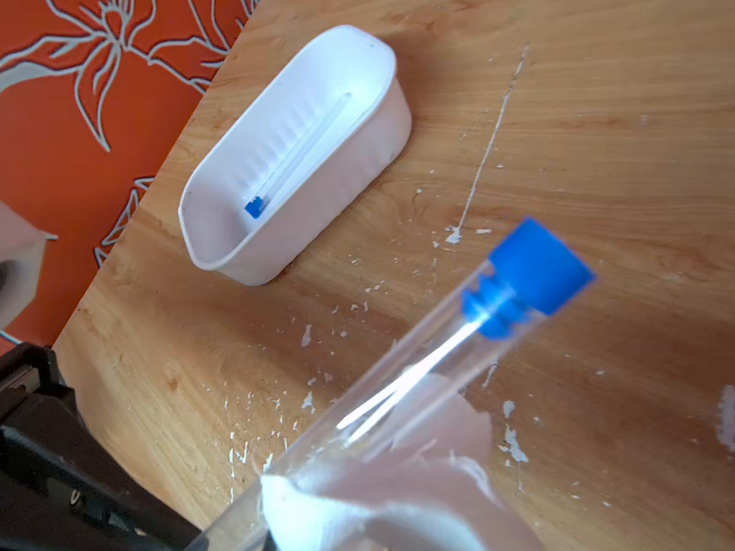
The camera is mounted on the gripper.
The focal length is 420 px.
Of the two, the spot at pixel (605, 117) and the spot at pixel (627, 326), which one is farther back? The spot at pixel (605, 117)
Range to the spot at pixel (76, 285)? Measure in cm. 65.7 cm
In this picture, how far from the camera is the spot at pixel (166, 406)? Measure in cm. 40.6 cm
